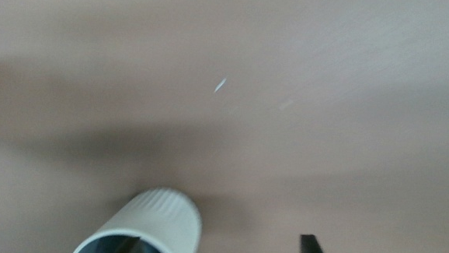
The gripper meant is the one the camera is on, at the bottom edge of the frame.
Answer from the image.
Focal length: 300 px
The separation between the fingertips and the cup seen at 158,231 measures 3 inches.
